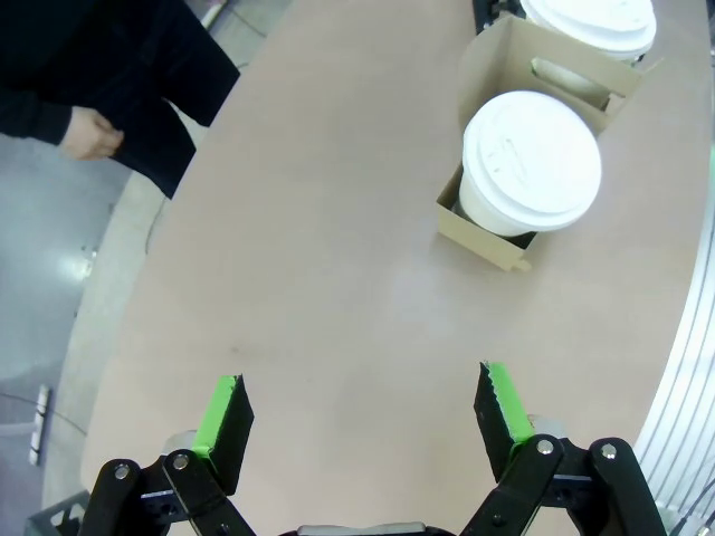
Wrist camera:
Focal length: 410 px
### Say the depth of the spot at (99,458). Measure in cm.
44.5 cm or so.

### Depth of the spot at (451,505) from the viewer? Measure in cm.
35.4 cm or so.

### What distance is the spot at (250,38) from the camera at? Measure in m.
The camera is 1.523 m from the spot at (250,38).

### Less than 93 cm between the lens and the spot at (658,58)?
Yes.

